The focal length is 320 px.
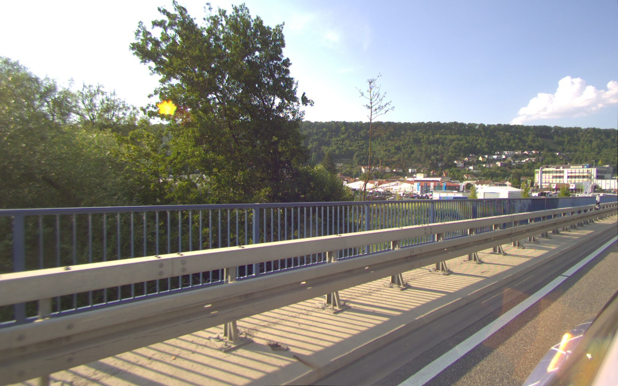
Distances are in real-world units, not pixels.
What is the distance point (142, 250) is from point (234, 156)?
563 cm

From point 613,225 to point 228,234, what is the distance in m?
16.5

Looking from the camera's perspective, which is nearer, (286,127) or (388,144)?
(286,127)

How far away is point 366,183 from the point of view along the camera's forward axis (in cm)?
2290

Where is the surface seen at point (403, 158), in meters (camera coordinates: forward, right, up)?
(21.95, 6.76, 2.02)

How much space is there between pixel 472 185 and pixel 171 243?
48.9 metres

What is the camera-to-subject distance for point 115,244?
43.7ft

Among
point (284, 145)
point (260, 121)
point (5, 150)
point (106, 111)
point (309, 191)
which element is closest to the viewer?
point (5, 150)

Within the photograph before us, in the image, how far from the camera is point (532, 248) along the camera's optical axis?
25.3 ft

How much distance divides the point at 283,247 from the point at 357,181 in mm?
6832

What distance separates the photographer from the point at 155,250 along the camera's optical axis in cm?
1257

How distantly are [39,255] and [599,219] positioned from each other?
81.1 ft

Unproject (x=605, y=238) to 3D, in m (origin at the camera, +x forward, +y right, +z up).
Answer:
(10.04, 9.45, -1.50)

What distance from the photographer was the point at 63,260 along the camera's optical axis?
1266 centimetres

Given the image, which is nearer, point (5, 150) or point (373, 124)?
point (5, 150)

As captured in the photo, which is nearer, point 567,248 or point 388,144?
point 567,248

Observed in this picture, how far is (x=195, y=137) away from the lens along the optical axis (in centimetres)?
1460

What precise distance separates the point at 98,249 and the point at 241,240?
5448mm

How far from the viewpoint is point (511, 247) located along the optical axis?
769 cm

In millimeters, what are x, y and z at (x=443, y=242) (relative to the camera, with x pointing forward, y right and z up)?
(8010, 3461, -1288)

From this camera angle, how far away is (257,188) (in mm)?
16517

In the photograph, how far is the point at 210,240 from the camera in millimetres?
14156

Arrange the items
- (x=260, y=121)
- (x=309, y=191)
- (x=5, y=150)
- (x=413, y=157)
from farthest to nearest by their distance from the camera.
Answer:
(x=413, y=157), (x=309, y=191), (x=260, y=121), (x=5, y=150)
